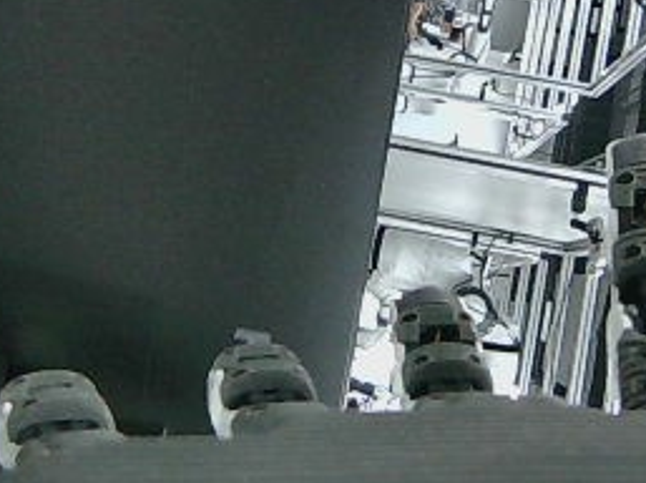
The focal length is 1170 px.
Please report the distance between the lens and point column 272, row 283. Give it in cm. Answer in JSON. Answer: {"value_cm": 58.5}
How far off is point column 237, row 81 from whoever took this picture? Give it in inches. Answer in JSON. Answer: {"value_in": 22.1}
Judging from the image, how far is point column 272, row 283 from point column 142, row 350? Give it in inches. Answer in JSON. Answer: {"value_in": 3.1}
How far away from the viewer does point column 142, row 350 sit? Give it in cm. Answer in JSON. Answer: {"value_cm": 60.9}
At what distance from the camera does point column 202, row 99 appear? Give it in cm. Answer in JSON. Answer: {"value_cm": 56.8}
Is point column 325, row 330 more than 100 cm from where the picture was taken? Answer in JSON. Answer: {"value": false}
